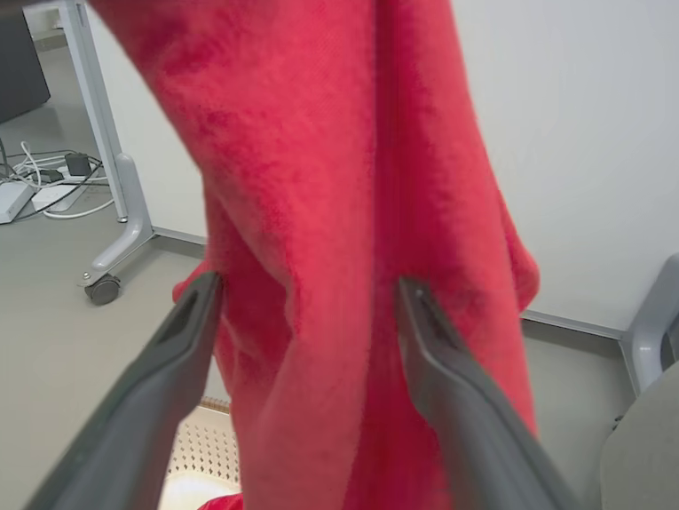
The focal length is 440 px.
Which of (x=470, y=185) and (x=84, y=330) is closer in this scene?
(x=470, y=185)

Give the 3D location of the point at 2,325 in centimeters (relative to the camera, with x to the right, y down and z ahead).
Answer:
(-64.5, 13.5, 77.2)

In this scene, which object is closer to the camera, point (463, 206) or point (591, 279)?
point (463, 206)

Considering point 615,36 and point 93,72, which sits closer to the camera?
point 615,36

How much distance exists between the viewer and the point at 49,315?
31.36 inches

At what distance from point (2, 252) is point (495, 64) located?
1088mm

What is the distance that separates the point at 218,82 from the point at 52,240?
3.749 feet

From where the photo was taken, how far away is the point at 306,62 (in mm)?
84

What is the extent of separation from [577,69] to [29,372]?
3.040ft

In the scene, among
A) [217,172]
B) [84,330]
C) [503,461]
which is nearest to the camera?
[503,461]

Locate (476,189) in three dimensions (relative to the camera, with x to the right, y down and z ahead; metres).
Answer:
(0.030, -0.014, 0.098)

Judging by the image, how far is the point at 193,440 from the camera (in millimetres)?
507

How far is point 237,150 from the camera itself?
82 millimetres

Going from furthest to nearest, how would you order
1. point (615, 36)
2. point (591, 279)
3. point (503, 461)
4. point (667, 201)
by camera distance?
point (591, 279)
point (667, 201)
point (615, 36)
point (503, 461)

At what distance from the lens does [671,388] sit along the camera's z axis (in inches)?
16.10

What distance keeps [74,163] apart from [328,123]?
139.7cm

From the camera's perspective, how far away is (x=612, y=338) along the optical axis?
0.731 meters

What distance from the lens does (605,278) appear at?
670 millimetres

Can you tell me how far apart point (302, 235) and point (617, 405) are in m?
0.789

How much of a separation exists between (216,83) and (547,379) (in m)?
0.784

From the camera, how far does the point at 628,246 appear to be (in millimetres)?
632

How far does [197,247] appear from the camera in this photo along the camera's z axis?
3.248 ft

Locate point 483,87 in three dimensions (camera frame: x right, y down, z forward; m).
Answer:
(0.185, -0.216, 0.572)
